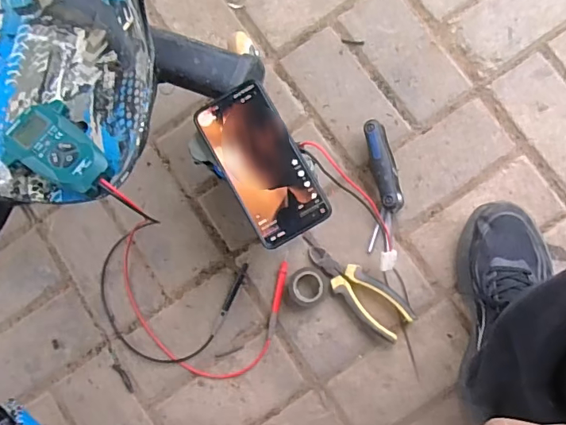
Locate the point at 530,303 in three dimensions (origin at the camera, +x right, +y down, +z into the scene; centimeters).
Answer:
(21.4, 7.8, 40.3)

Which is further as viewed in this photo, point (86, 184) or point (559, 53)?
point (559, 53)

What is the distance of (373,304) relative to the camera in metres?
0.606

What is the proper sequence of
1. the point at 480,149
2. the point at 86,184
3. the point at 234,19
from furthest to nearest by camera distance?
1. the point at 234,19
2. the point at 480,149
3. the point at 86,184

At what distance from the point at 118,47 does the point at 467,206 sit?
46.2 cm

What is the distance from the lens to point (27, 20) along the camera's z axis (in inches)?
22.10

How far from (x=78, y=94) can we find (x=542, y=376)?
53.2cm

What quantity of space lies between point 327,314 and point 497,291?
0.210 metres

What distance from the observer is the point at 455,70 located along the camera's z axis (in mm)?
638

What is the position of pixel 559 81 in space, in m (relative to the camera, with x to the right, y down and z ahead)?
(0.368, -0.174, 0.624)

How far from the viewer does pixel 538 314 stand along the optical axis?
391mm

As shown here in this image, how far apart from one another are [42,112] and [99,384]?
360mm

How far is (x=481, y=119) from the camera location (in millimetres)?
629

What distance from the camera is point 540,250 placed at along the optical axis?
1.820ft

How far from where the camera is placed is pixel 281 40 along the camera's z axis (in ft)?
2.214

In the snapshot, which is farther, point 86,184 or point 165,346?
point 165,346

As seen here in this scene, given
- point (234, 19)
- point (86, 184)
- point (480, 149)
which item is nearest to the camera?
point (86, 184)

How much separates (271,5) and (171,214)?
32.3cm

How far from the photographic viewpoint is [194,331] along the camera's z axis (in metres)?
0.632

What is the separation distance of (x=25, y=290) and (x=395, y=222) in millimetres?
515

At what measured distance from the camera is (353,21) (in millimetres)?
663

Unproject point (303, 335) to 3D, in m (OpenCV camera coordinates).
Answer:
(0.027, 0.159, 0.616)
